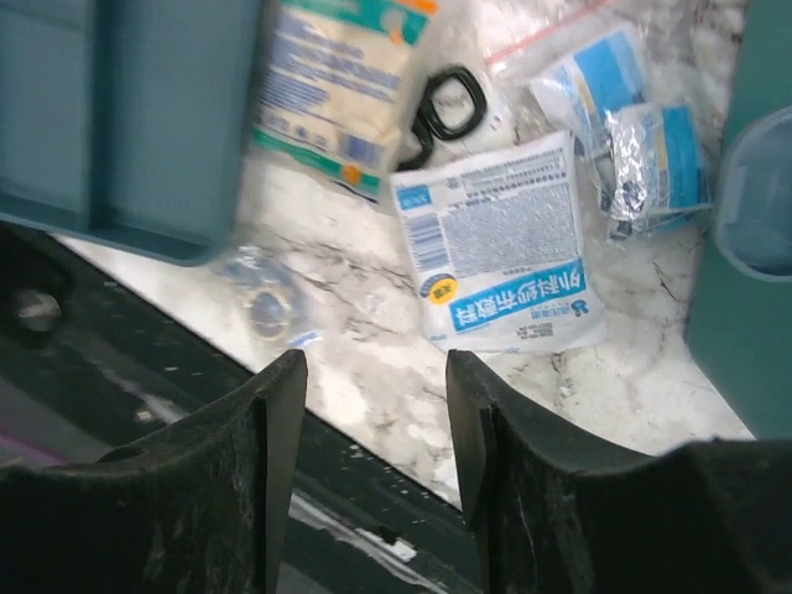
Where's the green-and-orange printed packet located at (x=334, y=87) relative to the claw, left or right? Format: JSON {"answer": "left"}
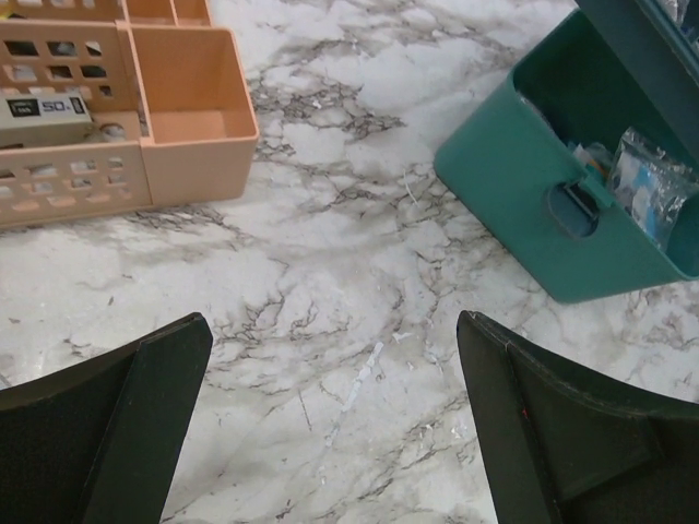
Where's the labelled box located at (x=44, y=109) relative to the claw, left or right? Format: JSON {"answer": "left"}
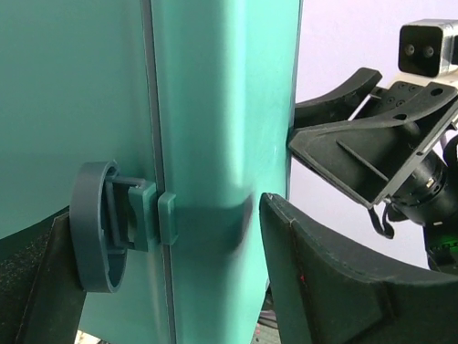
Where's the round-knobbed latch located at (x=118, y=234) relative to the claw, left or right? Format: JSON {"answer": "left"}
